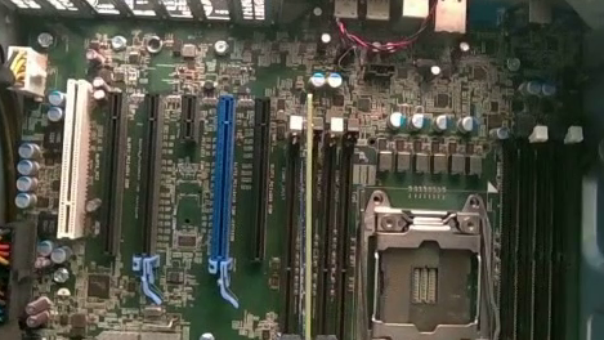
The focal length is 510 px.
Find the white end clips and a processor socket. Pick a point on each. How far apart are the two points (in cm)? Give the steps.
White end clips: at (296, 120), depth ≈ 27.5 cm
Processor socket: at (425, 285), depth ≈ 28.9 cm
Difference across the image ≈ 11.9 cm
Depth difference = 28.9 - 27.5 = 1.4 cm
Straight-line distance = √(difference across the image² + depth difference²) = √(11.9² + 1.4²) = 12.0 cm
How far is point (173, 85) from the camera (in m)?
0.293
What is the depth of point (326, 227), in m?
0.289
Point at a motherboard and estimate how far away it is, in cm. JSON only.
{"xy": [183, 228], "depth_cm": 28.8}
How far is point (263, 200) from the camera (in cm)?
28.7
